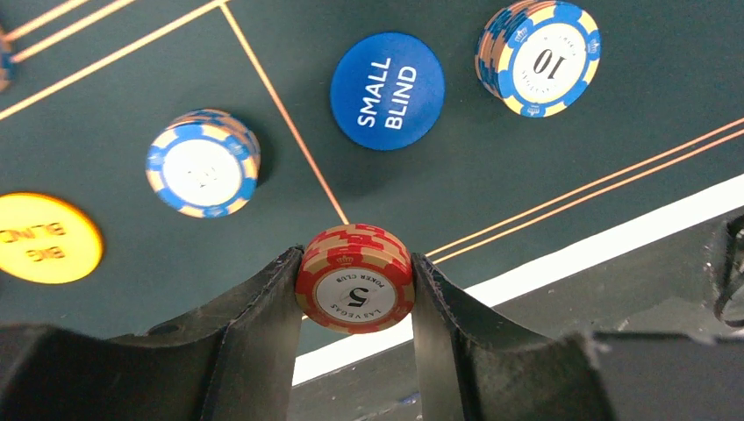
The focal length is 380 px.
object width the blue button disc (metres)	0.048
the blue button disc range from camera (metres)	0.156
